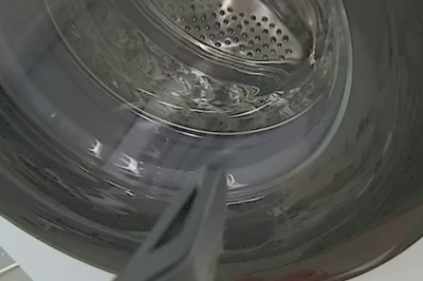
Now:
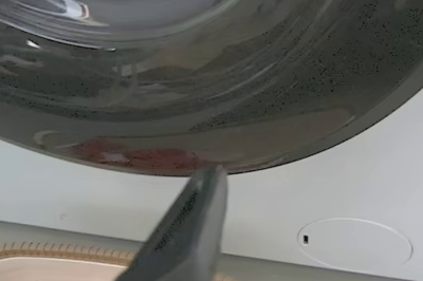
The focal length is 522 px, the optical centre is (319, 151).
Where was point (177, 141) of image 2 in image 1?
[307, 263]
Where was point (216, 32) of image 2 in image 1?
[320, 168]
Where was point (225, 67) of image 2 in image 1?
[333, 191]
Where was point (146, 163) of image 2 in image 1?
out of view
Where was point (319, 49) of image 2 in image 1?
[396, 158]
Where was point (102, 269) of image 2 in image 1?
out of view
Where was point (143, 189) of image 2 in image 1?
out of view
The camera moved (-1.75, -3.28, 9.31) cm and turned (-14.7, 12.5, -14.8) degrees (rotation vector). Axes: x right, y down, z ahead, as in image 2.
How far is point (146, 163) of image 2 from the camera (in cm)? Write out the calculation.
Match in image 1: out of view, so can't triangulate
Depth: about 39.3 cm
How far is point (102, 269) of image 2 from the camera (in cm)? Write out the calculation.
Match in image 1: out of view, so can't triangulate
Depth: about 45.7 cm
